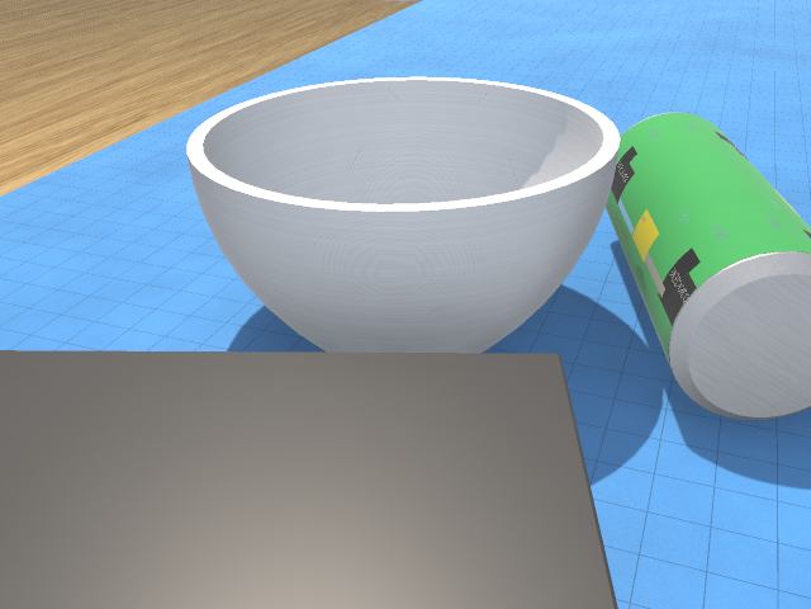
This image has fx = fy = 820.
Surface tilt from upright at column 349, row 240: 4 deg
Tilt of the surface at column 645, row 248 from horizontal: 75 deg
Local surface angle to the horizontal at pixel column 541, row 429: 0 deg
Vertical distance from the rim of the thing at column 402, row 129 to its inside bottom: 6.3cm
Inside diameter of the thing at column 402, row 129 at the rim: 12.4cm
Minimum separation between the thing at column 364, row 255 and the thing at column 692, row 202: 1.5cm
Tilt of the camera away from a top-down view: 61 deg
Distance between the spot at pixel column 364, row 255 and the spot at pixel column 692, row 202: 10.7cm
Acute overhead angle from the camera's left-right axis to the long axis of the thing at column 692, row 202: 87 deg
